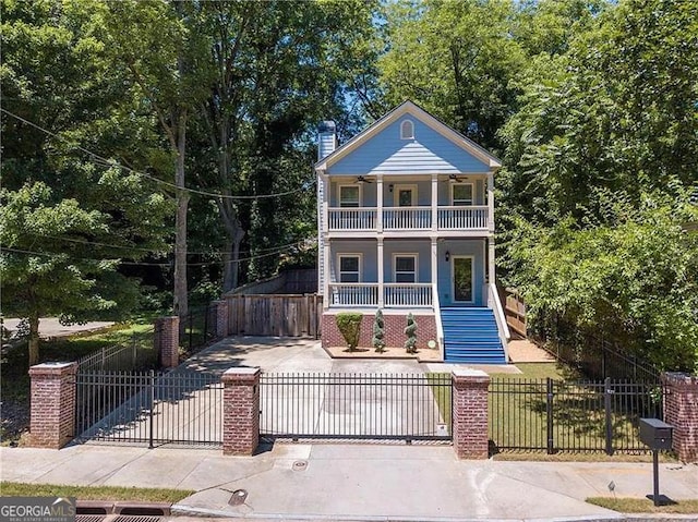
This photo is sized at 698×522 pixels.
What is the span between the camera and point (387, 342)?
18.0 meters

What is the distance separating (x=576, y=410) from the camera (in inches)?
431

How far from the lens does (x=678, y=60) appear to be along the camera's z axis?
37.2ft

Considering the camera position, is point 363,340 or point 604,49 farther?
point 363,340

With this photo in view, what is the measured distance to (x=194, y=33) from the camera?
69.4 ft

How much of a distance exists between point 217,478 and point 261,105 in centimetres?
2681

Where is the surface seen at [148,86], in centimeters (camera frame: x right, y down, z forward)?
(-804, -701, 1903)

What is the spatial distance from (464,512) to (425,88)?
26.9m

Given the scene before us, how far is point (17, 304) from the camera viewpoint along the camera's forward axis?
1073 cm

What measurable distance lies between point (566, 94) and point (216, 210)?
21.4 metres

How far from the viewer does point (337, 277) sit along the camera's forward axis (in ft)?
68.1

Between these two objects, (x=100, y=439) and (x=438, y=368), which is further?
(x=438, y=368)

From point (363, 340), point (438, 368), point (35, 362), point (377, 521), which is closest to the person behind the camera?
point (377, 521)

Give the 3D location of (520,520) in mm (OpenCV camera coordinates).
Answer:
(2287, 3455, 6305)

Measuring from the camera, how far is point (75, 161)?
12.4m

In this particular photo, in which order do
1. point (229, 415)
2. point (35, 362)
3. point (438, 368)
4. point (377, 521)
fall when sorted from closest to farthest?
point (377, 521) < point (229, 415) < point (35, 362) < point (438, 368)

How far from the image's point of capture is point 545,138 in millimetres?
15836

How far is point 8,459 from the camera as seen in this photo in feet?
27.0

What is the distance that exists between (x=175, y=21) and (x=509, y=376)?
693 inches

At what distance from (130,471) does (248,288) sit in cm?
1676

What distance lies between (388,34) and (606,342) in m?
29.5

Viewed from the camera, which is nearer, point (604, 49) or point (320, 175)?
point (604, 49)

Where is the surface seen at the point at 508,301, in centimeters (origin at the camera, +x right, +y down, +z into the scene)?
(768, 194, 2277)
